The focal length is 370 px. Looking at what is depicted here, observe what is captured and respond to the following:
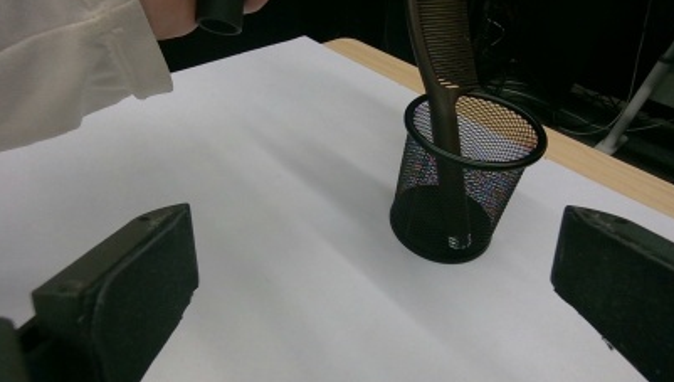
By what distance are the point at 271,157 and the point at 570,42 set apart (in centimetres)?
152.7

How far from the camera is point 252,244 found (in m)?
0.28

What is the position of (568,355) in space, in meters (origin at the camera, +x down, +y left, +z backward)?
(0.103, -0.145, -0.225)

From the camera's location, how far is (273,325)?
0.767 feet

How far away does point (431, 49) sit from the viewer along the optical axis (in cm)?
24.9

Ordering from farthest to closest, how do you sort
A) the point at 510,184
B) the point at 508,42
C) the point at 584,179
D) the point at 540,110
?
1. the point at 508,42
2. the point at 540,110
3. the point at 584,179
4. the point at 510,184

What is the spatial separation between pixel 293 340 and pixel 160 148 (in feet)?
0.78

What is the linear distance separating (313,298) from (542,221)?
0.676ft

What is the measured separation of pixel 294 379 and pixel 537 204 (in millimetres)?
252

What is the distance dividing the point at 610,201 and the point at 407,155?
222 millimetres

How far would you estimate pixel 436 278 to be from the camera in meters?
0.26

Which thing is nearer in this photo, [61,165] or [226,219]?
[226,219]

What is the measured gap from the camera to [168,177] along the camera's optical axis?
33.1 cm

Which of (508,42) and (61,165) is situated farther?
(508,42)

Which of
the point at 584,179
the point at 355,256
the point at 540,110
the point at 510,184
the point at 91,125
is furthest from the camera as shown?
the point at 540,110

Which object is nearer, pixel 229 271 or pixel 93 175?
pixel 229 271

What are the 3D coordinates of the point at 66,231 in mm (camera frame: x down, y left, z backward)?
(31, 209, -281)

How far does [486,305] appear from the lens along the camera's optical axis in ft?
0.82

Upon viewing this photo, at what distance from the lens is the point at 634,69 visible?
146.2 centimetres

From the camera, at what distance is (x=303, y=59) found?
1.706ft

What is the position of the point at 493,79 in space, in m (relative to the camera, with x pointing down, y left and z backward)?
(-0.562, -0.791, -1.838)

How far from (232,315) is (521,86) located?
189.7cm

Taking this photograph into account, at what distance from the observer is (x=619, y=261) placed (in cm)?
6.7
